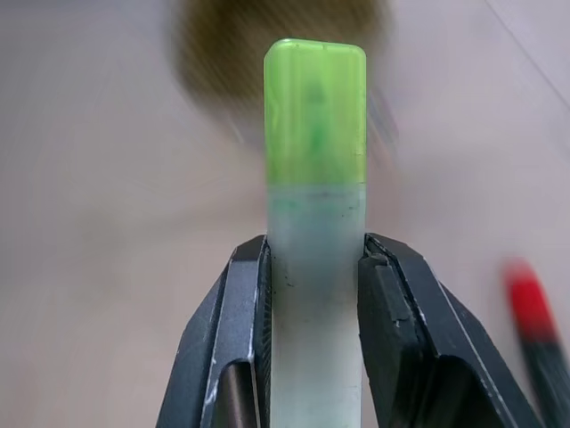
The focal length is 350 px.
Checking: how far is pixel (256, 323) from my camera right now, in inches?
Pixel (256, 323) sits about 2.5 inches away.
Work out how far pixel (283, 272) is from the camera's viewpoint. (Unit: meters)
About 0.089 meters.
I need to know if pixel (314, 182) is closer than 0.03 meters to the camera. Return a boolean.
false
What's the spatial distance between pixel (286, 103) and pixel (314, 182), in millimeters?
Estimated: 20 millimeters.
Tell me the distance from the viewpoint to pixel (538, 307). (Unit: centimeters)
Its depth is about 18.8 centimeters.
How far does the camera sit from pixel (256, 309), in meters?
Somewhere near 0.065 meters.
